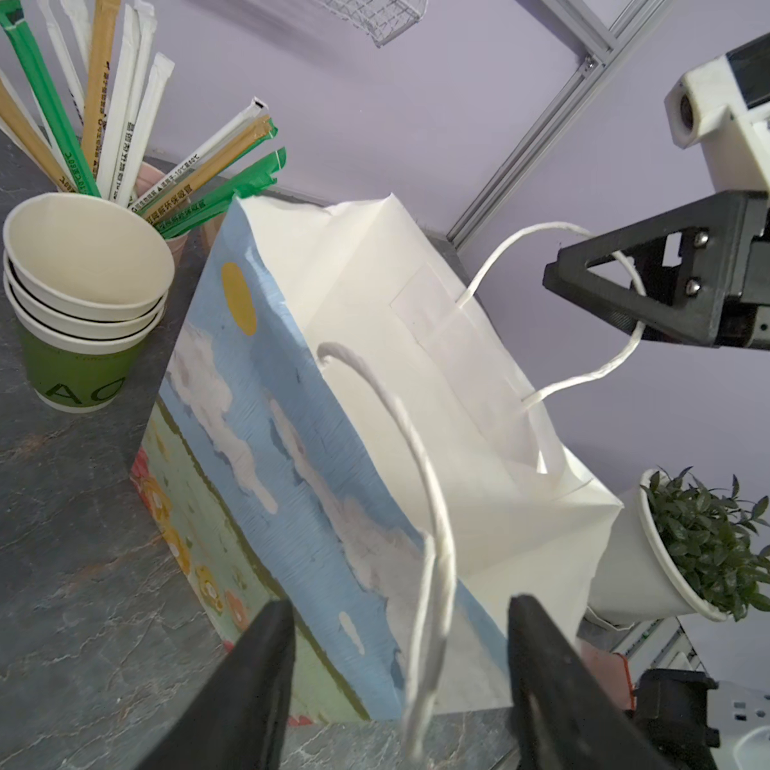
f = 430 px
Fill the blank with right or left so the sentence is correct for the camera view: 'The gripper is not to the ___ of the cup.'
left
To separate the cup from the gripper, is it good advice to move the cup toward the camera image's left?
yes
